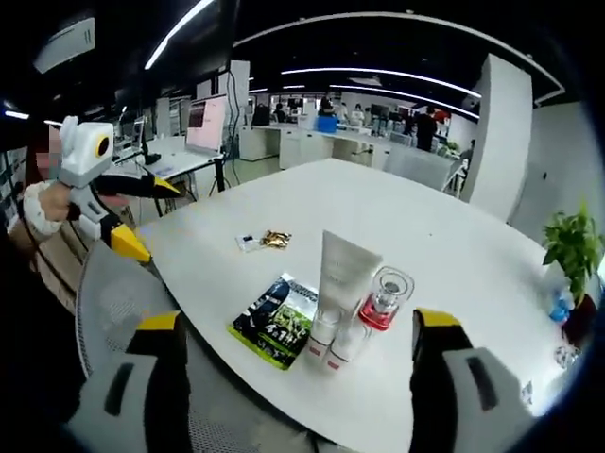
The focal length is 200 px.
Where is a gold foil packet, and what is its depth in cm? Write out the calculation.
Pixel: (274, 240)
Endpoints: (262, 237), (288, 242)
Size in pixels = sqrt((288 - 262)**2 + (242 - 237)**2) = 26 px
Actual size ~ 6.5 cm
Depth = focal length * actual size / size in pixels = 200 * 6.5 / 26 = 50.0 cm
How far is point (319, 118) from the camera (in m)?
2.669
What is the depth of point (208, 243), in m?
0.446
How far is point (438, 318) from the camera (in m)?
0.072
